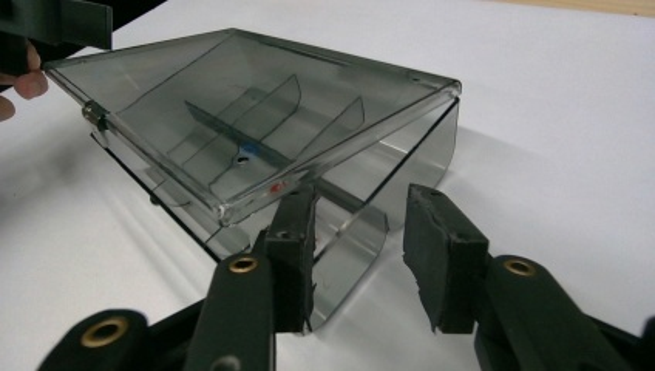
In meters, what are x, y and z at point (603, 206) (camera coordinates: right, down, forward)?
(0.125, 0.009, 0.151)

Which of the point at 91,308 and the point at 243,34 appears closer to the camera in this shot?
the point at 91,308

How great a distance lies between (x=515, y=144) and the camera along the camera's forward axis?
7.23 inches

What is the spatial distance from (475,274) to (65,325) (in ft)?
0.688

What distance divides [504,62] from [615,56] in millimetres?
62

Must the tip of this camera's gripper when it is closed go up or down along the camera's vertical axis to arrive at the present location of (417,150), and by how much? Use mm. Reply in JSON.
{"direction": "up", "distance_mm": 21}

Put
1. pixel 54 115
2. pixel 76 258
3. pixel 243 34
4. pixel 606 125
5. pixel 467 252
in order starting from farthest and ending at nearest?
pixel 54 115 > pixel 243 34 > pixel 76 258 > pixel 606 125 > pixel 467 252

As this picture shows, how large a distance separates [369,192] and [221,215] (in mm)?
105

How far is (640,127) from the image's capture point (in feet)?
0.562

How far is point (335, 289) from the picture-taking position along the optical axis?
0.453 ft

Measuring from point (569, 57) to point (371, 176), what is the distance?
6.13 inches

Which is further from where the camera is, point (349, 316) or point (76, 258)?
point (76, 258)

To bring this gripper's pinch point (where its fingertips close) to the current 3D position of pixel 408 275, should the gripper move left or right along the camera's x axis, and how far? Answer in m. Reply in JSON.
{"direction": "right", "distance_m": 0.028}

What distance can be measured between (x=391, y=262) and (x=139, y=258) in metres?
0.144

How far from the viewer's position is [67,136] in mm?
308

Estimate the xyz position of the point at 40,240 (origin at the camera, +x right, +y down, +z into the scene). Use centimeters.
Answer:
(-19.3, 3.7, 22.5)

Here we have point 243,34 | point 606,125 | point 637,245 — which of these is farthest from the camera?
point 243,34

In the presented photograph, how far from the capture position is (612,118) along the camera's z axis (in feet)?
0.587

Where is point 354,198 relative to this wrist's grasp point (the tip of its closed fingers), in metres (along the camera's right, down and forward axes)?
(0.006, 0.001, 0.070)

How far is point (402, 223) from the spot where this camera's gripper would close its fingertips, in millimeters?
61

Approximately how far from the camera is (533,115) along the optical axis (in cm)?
19.3

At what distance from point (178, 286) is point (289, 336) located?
7.0 cm

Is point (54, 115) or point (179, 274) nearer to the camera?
point (179, 274)

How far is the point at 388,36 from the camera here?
284 millimetres

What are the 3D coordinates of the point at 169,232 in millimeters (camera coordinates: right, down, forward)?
(-95, 28, 202)

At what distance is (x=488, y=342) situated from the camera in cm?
6.5

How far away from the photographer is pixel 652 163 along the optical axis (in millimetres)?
158
